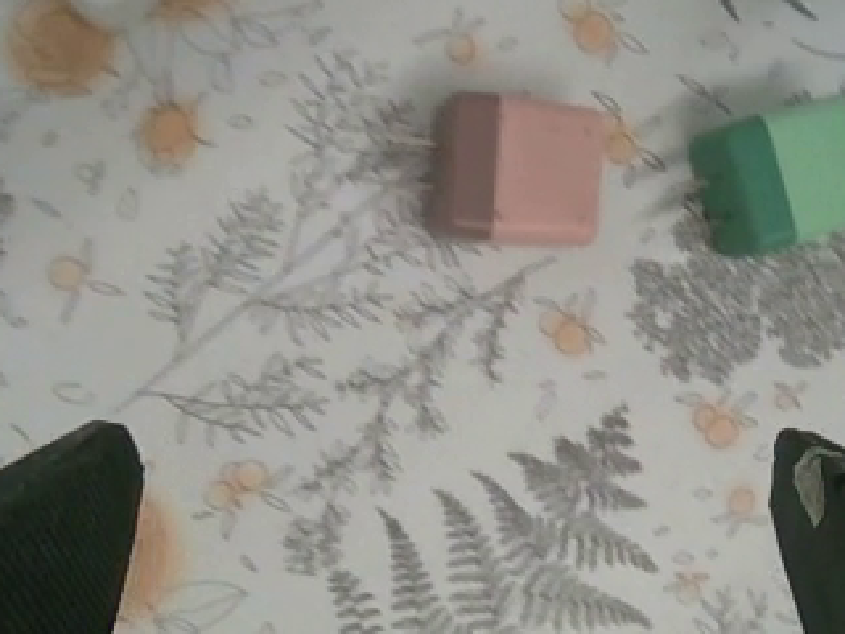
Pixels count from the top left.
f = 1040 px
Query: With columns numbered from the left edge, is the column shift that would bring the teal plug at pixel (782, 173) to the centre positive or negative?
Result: negative
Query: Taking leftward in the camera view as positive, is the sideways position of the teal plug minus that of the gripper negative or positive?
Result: negative
